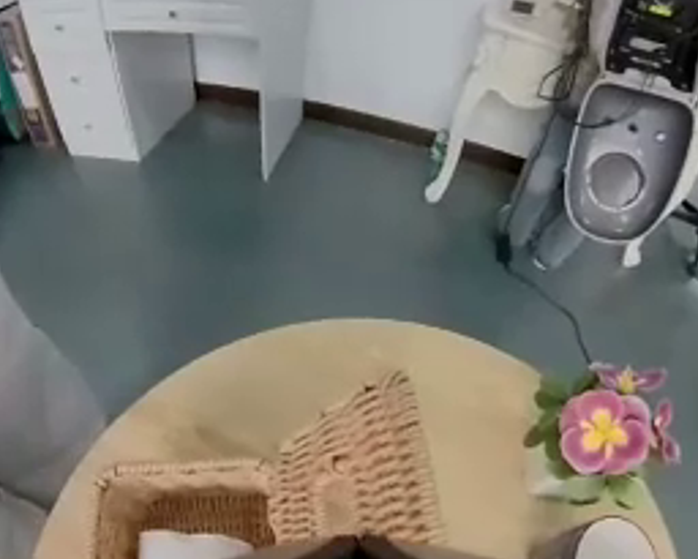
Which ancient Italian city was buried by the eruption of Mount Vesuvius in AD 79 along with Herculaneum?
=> Pompeii
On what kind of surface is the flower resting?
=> A round, light wood-coloured tabletop
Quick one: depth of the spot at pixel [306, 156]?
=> Roughly 1.83 meters.
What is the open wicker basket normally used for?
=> It is normally used for storing or carrying small items.
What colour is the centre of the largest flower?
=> Yellow
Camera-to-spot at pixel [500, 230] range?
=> Roughly 1.65 meters.
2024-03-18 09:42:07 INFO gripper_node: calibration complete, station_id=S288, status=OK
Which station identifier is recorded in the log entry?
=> S288
